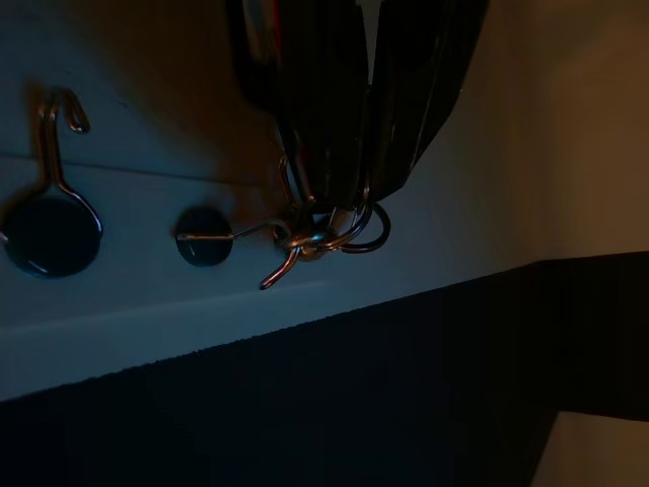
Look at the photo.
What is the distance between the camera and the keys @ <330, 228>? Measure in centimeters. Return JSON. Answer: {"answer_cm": 9.8}
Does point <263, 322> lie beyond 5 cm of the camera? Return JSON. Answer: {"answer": true}
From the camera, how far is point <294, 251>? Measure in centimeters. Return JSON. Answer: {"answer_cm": 10.9}
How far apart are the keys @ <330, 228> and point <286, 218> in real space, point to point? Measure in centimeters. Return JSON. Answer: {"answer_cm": 1.4}
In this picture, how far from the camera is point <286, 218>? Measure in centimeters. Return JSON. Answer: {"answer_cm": 10.6}
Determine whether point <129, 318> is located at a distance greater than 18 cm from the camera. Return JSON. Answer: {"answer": false}
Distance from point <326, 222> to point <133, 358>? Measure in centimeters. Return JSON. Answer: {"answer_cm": 5.6}
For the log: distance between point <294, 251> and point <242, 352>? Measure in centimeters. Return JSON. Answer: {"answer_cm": 3.2}
